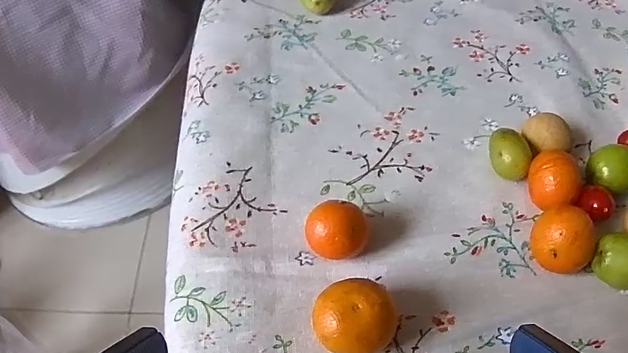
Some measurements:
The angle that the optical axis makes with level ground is 50°.
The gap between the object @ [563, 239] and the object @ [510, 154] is 3.7 cm.
